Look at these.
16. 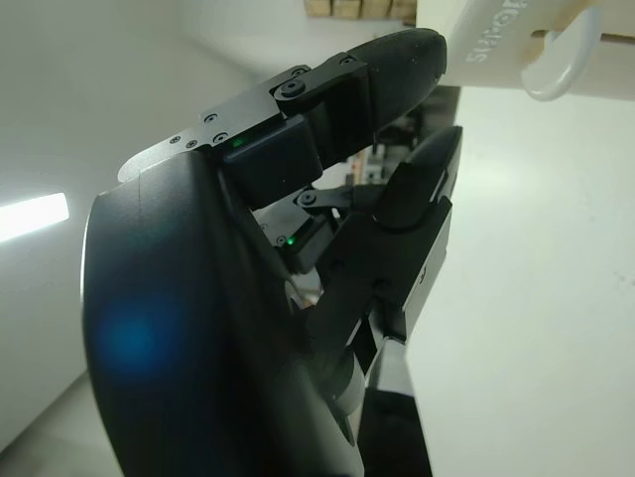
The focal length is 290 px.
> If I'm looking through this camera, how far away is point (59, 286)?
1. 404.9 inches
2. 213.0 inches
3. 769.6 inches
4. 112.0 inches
4
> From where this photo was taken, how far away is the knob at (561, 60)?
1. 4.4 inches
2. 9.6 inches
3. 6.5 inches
1
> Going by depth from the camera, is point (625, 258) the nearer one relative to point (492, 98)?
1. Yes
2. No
1
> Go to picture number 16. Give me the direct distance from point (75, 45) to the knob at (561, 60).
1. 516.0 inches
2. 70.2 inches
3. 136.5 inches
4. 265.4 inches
3
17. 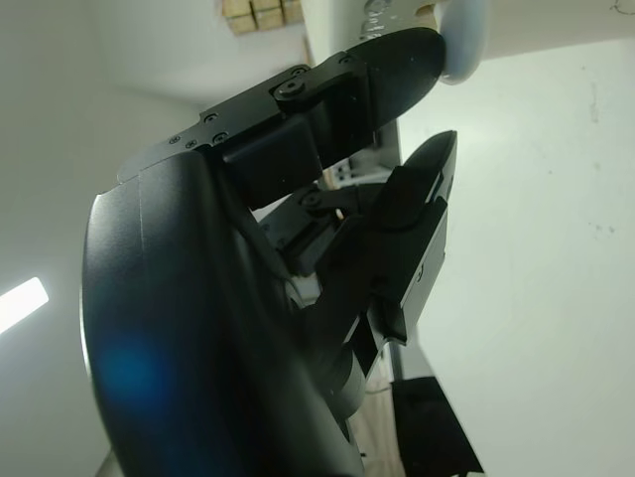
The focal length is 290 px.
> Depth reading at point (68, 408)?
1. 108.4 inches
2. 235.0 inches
1
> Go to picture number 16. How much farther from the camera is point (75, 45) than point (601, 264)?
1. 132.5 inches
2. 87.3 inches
2
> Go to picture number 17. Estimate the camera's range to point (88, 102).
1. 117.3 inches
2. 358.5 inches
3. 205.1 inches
1
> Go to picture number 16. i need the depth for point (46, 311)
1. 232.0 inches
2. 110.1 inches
2
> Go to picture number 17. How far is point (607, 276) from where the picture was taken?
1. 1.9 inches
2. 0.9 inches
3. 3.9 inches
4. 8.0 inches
4
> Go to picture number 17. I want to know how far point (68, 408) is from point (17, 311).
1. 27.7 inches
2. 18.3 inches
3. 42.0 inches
3
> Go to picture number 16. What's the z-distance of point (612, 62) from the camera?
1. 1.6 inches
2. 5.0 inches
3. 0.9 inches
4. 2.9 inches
2
